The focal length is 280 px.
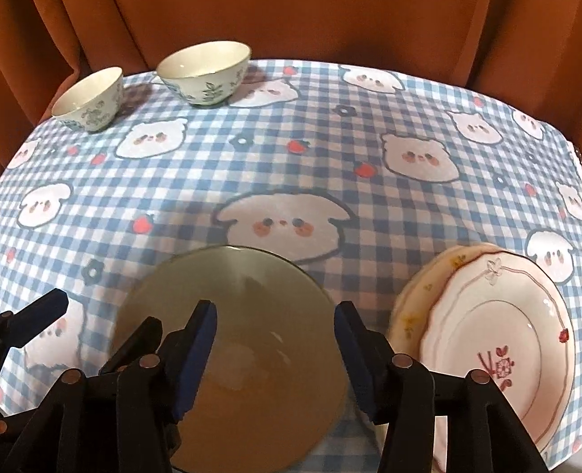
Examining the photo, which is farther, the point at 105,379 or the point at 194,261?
the point at 194,261

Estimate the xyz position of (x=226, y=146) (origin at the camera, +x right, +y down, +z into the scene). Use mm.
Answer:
(-72, -102, 297)

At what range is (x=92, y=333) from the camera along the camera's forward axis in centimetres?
18.6

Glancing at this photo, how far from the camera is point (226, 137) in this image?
304 millimetres

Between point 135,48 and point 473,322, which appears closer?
point 473,322

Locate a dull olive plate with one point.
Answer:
[231, 334]

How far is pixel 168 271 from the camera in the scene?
14.3cm

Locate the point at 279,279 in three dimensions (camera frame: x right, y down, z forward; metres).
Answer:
(-0.006, 0.023, 0.146)

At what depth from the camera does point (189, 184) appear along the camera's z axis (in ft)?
0.876

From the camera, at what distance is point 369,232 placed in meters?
0.241

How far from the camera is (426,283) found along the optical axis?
172 millimetres

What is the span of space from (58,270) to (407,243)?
1.157 feet

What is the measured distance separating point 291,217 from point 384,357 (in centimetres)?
18.0

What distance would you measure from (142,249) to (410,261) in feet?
0.797

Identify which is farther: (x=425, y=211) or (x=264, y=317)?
(x=425, y=211)

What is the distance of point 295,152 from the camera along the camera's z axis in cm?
29.1

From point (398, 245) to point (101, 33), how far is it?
577 mm

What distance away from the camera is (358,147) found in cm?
29.8
